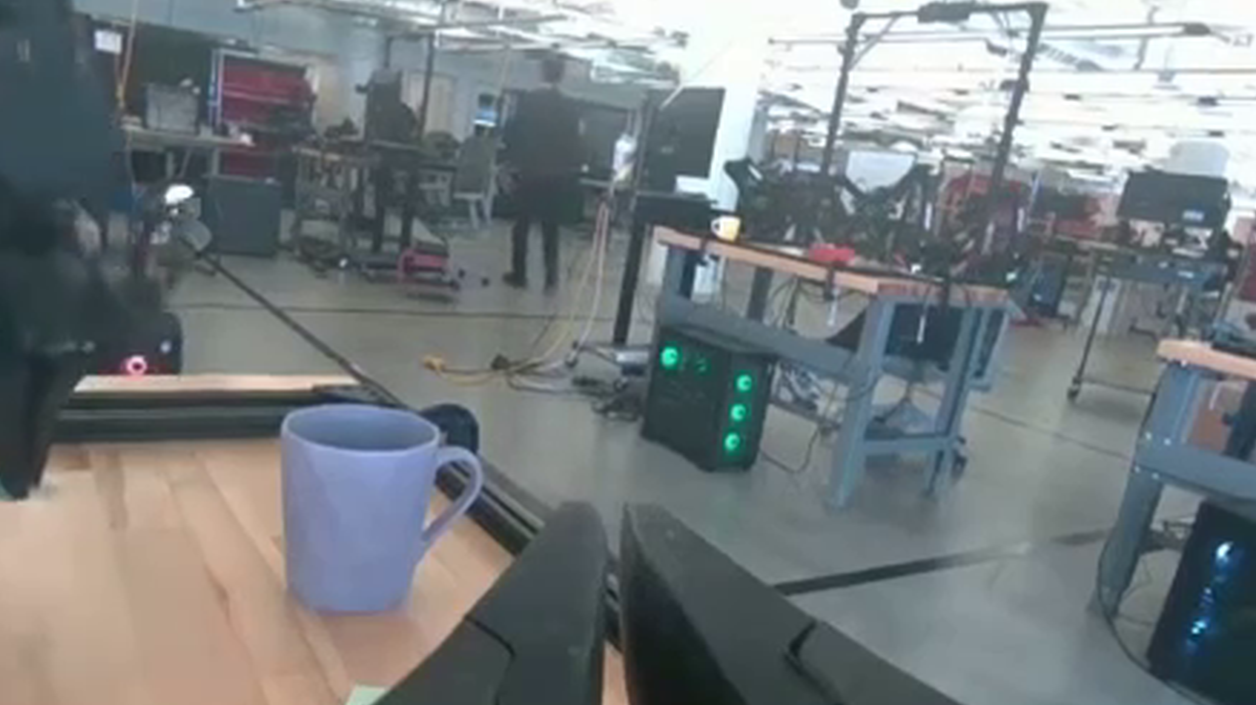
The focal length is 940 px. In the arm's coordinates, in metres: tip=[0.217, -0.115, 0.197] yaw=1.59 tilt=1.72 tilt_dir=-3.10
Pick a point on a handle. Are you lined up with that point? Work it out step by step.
Handle: at (454, 457)
Going straight down, the gripper lands: below the picture
Gap right in the picture ≈ -0.037 m
Gap up in the picture ≈ 0.430 m
Picture right, in the arm's axes = (cos(yaw), sin(yaw)) = (cos(1.59), sin(1.59)) = (-0.019, 1.000)
Picture up, in the arm's axes = (-sin(yaw), cos(yaw)) = (-1.000, -0.019)
Move = gap right · picture right + gap up · picture up = -0.037 · (-0.019, 1.000) + 0.430 · (-1.000, -0.019) = (-0.429, -0.045) m
New position = tip + move = (0.217, -0.115) + (-0.429, -0.045) = (-0.212, -0.160) m
Distance to move = √((-0.429)² + (-0.045)²) = 0.431 m
Lined up (within 0.02 m)? 0.431 ≥ 0.02, so no
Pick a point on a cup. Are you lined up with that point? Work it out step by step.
Cup: at (359, 517)
Going straight down, the gripper lands: below the picture
Gap right in the picture ≈ -0.081 m
Gap up in the picture ≈ 0.376 m
Picture right, in the arm's axes = (cos(yaw), sin(yaw)) = (cos(1.59), sin(1.59)) = (-0.019, 1.000)
Picture up, in the arm's axes = (-sin(yaw), cos(yaw)) = (-1.000, -0.019)
Move = gap right · picture right + gap up · picture up = -0.081 · (-0.019, 1.000) + 0.376 · (-1.000, -0.019) = (-0.374, -0.088) m
New position = tip + move = (0.217, -0.115) + (-0.374, -0.088) = (-0.157, -0.203) m
Distance to move = √((-0.374)² + (-0.088)²) = 0.384 m
Lined up (within 0.02 m)? 0.384 ≥ 0.02, so no
